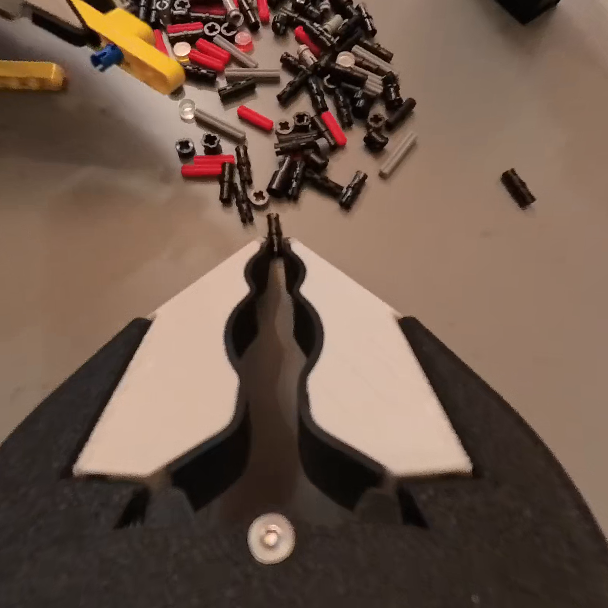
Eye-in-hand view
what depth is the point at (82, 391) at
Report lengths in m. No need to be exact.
I'd estimate 0.08 m.
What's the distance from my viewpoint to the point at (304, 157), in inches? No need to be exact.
Roughly 6 in from the viewpoint.
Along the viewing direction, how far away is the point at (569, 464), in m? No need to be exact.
That's 0.15 m.
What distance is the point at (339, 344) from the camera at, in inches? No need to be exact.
Maybe 4 in.
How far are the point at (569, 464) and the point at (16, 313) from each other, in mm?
My estimate is 200 mm.
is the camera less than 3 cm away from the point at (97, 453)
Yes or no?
no
